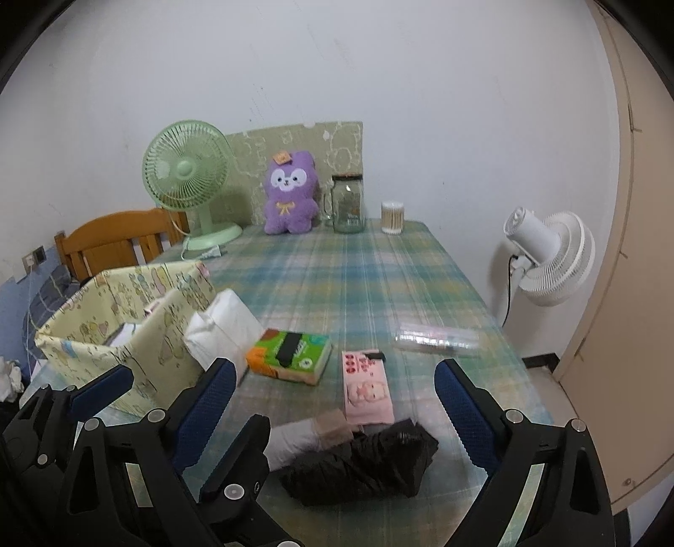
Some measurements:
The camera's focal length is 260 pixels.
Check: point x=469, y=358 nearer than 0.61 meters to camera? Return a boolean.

true

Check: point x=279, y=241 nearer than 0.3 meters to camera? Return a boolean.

false

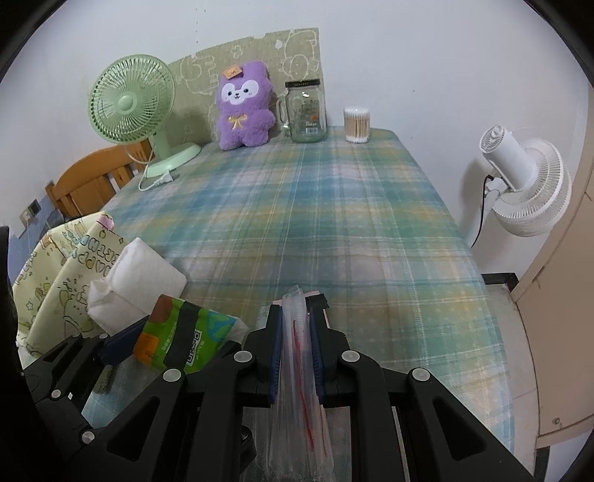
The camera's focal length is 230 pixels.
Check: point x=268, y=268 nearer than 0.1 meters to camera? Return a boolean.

false

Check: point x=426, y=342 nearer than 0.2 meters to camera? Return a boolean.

true

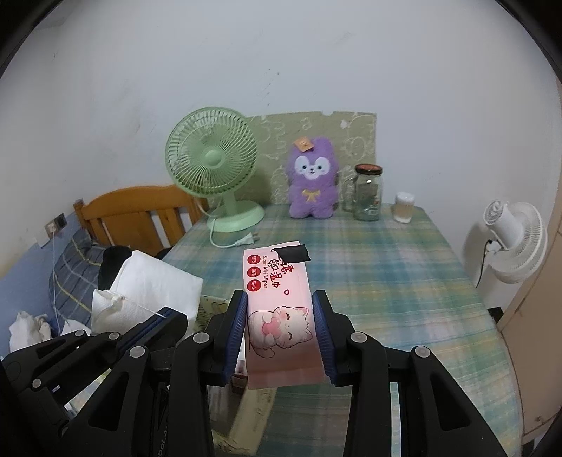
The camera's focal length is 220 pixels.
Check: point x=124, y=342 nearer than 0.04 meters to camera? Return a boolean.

false

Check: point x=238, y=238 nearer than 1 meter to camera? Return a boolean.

true

